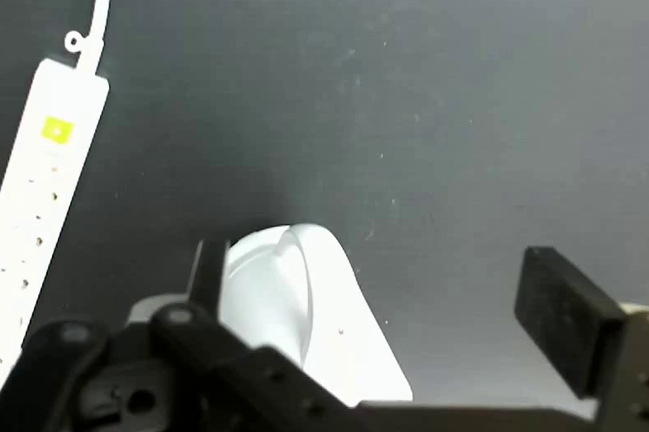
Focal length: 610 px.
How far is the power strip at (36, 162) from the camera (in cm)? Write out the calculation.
Physical size: about 5.3 cm
Edges: (10, 154), (79, 176)
Size in the image = sqrt((79 - 10)^2 + (176 - 154)^2) = 72 px
Distance from the camera = focal length * physical size / size in the image = 610 * 5.3 / 72 = 44.9 cm
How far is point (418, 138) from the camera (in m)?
0.54
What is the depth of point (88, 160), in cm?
48.7
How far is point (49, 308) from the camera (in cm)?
53.9
